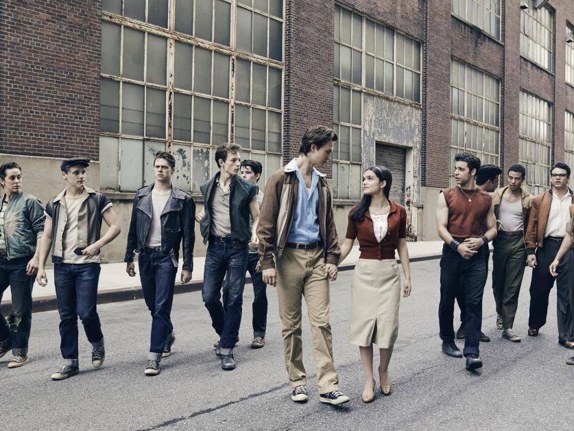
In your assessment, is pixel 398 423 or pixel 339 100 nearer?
pixel 398 423

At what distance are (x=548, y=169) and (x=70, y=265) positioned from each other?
29.8 meters

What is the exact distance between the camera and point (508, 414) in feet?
13.4

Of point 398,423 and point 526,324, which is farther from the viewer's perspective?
point 526,324

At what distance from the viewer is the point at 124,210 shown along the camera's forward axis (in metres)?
13.4

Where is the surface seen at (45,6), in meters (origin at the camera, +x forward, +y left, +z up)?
(12.00, 4.47, 3.88)

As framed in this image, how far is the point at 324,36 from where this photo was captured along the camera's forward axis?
17.9 meters

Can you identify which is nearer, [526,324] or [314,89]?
[526,324]

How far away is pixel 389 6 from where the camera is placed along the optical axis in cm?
2035

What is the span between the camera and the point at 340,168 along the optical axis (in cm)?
1898

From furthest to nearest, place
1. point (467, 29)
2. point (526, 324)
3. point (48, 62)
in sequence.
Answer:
point (467, 29) > point (48, 62) > point (526, 324)

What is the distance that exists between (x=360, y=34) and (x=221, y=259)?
50.5ft

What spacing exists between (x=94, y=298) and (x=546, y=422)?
3.52 meters

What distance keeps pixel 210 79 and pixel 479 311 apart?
11.1m

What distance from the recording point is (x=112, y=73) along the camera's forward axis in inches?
524

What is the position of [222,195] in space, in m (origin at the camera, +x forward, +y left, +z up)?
(5.69, 0.57, 0.18)

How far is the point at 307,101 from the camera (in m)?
17.4

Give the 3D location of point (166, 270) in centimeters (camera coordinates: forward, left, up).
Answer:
(538, 101, -46)

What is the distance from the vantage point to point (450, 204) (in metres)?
5.64

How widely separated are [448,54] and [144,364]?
20398 millimetres

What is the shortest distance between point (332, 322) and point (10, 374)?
138 inches

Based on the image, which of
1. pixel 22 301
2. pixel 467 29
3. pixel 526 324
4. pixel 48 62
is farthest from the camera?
pixel 467 29

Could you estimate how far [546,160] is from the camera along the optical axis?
31461mm
